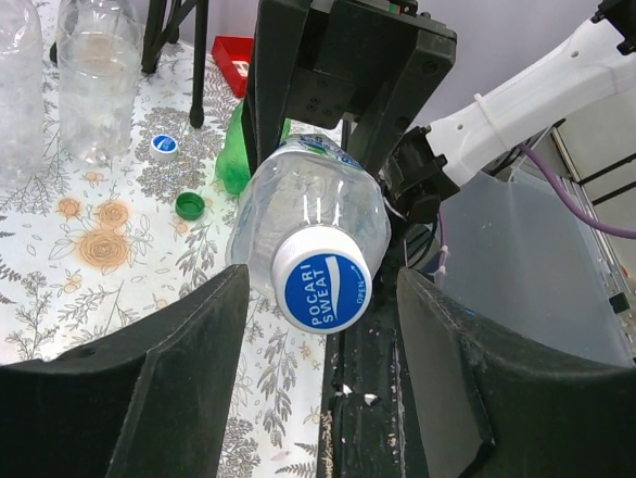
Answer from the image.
Going by the picture, should the floral table cover @ (x=86, y=286) be shifted left or right to make it more off-centre? left
Seen from the wrist camera, if the arm fetches the loose green screw cap @ (x=189, y=205) and brings it back to the gripper's starting point, is the trip out a move to the left? yes
